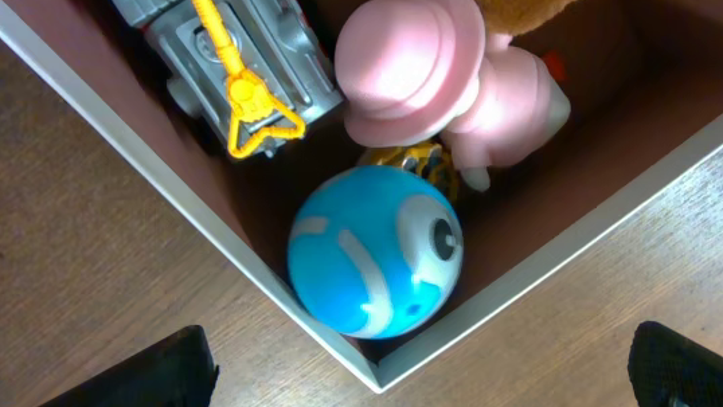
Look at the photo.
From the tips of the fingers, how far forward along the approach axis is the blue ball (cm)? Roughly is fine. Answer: 4 centimetres
